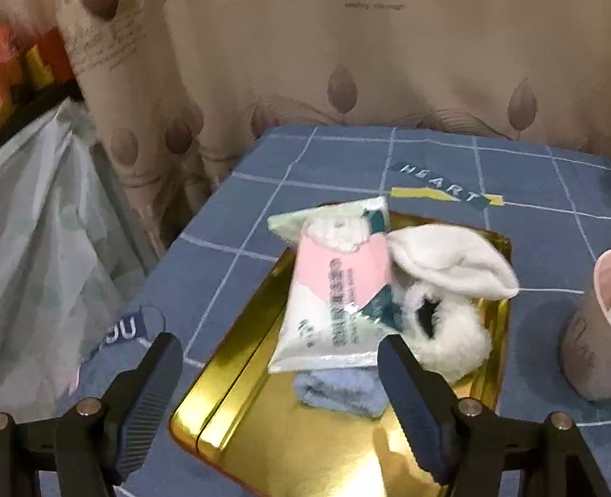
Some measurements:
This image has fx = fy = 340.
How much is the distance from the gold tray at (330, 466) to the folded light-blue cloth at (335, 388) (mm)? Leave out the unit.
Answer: 55
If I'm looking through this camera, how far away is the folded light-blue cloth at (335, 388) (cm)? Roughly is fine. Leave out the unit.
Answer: 20
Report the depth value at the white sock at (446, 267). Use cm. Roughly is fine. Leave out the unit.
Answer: 22
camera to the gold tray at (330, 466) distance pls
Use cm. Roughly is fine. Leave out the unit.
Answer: 19
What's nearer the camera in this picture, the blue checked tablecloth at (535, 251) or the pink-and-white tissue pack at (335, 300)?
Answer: pink-and-white tissue pack
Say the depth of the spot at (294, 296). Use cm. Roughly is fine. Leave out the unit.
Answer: 22
